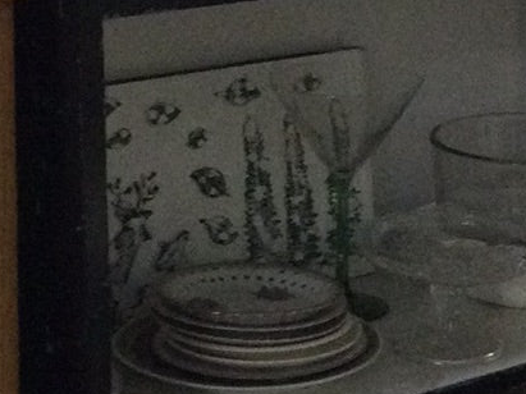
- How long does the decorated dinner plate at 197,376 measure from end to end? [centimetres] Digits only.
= 20.0
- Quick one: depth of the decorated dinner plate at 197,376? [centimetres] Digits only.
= 214.6
